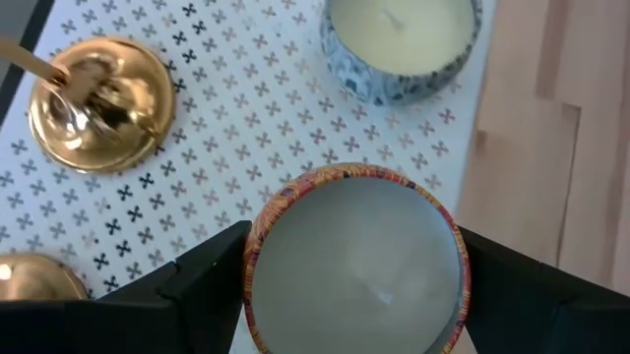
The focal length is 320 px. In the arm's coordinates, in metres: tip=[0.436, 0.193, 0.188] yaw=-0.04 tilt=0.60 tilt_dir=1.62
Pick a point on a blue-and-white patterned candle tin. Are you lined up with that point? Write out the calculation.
Blue-and-white patterned candle tin: pixel (397, 42)
Where the gripper would land, going straight down: (347, 234)
Gap right in the image ~ 0.024 m
Gap up in the image ~ 0.083 m
Image right, in the arm's axes = (cos(yaw), sin(yaw)) = (cos(-0.04), sin(-0.04)) = (0.999, -0.040)
Image up, in the arm's axes = (-sin(yaw), cos(yaw)) = (0.040, 0.999)
Move = gap right * image right + gap up * image up = 0.024 * (0.999, -0.040) + 0.083 * (0.040, 0.999) = (0.027, 0.082) m
Goal = tip + move = (0.436, 0.193) + (0.027, 0.082) = (0.463, 0.275) m
Distance to move = sqrt(0.027**2 + 0.082**2) = 0.086 m
Lined up (within 0.02 m)? 0.086 >= 0.02, so no
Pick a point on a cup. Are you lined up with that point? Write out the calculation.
Cup: pixel (357, 271)
Where the gripper would land, going straight down: (347, 234)
Gap right in the image ~ 0.003 m
Gap up in the image ~ -0.013 m
Image right, in the arm's axes = (cos(yaw), sin(yaw)) = (cos(-0.04), sin(-0.04)) = (0.999, -0.040)
Image up, in the arm's axes = (-sin(yaw), cos(yaw)) = (0.040, 0.999)
Move = gap right * image right + gap up * image up = 0.003 * (0.999, -0.040) + (-0.013) * (0.040, 0.999) = (0.002, -0.013) m
Goal = tip + move = (0.436, 0.193) + (0.002, -0.013) = (0.438, 0.180) m
Distance to move = sqrt(0.002**2 + (-0.013)**2) = 0.013 m
Lined up (within 0.02 m)? 0.013 < 0.02, so yes
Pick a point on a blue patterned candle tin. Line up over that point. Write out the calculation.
Blue patterned candle tin: pixel (381, 88)
Where the gripper would land, going straight down: (347, 234)
Gap right in the image ~ 0.015 m
Gap up in the image ~ 0.058 m
Image right, in the arm's axes = (cos(yaw), sin(yaw)) = (cos(-0.04), sin(-0.04)) = (0.999, -0.040)
Image up, in the arm's axes = (-sin(yaw), cos(yaw)) = (0.040, 0.999)
Move = gap right * image right + gap up * image up = 0.015 * (0.999, -0.040) + 0.058 * (0.040, 0.999) = (0.017, 0.057) m
Goal = tip + move = (0.436, 0.193) + (0.017, 0.057) = (0.453, 0.250) m
Distance to move = sqrt(0.017**2 + 0.057**2) = 0.059 m
Lined up already (within 0.02 m)? 0.059 >= 0.02, so no
